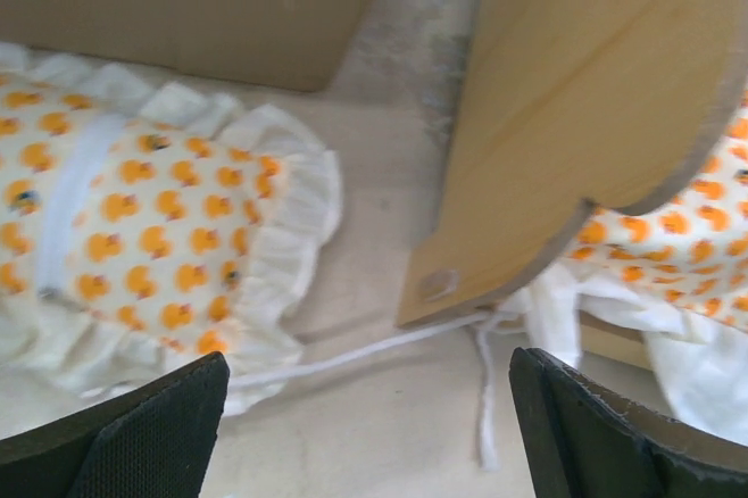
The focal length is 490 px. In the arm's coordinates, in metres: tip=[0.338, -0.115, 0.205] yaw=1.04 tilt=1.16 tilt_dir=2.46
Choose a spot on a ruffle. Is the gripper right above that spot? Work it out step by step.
Ruffle: pixel (99, 358)
Going straight down, the gripper lands at: (290, 391)
Offset right in the image ~ -0.102 m
Offset up in the image ~ 0.011 m
Image right, in the arm's axes = (cos(yaw), sin(yaw)) = (cos(1.04), sin(1.04)) = (0.506, 0.862)
Image up, in the arm's axes = (-sin(yaw), cos(yaw)) = (-0.862, 0.506)
Move = offset right * image right + offset up * image up = -0.102 * (0.506, 0.862) + 0.011 * (-0.862, 0.506) = (-0.061, -0.082) m
Target = tip + move = (0.338, -0.115) + (-0.061, -0.082) = (0.277, -0.197) m
Length of the move = sqrt((-0.061)**2 + (-0.082)**2) = 0.102 m
Lined up (within 0.02 m)? 0.102 >= 0.02, so no
